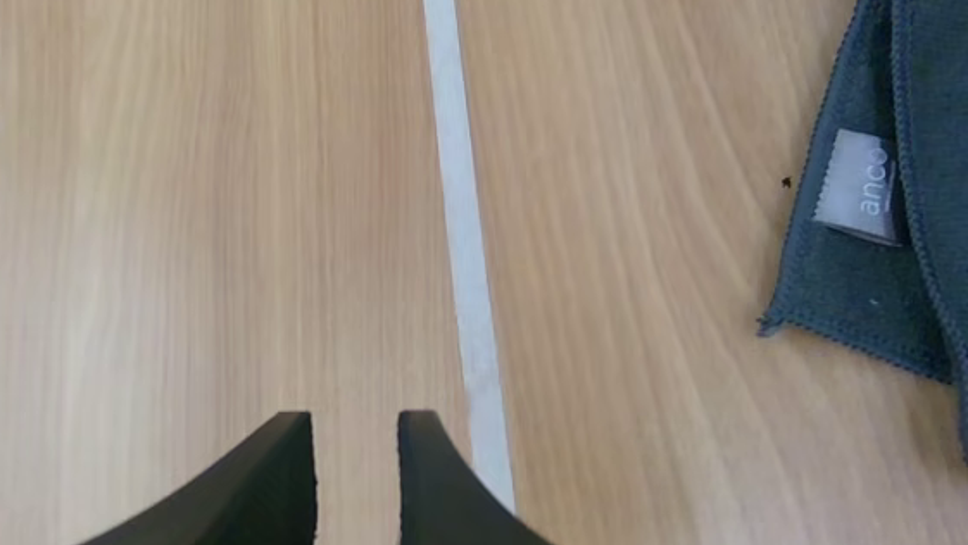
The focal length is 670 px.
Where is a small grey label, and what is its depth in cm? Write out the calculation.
Pixel: (861, 187)
Endpoints: (823, 176), (891, 193)
Size in pixels = sqrt((891 - 823)^2 + (193 - 176)^2) = 70 px
True size: about 2.0 cm
Depth = focal length * true size / size in pixels = 670 * 2.0 / 70 = 19.1 cm
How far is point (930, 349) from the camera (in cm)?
18.7
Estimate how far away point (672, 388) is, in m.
0.207
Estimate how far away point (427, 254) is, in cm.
23.6
